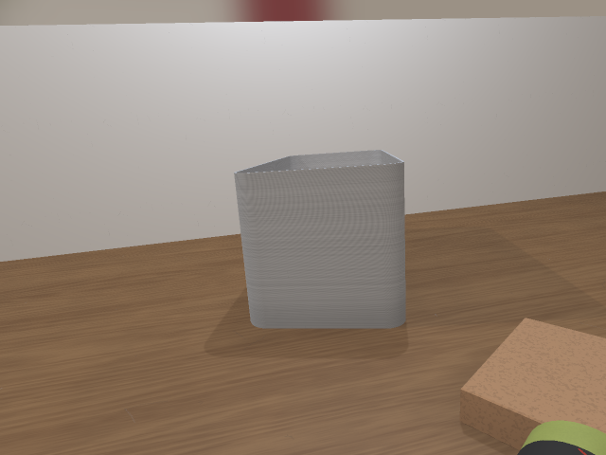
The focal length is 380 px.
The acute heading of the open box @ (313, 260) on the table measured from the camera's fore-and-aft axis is 9°.
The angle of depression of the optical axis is 13°.
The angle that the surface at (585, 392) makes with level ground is 0°.
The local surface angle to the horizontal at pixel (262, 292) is 90°.
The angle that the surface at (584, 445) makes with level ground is 1°.
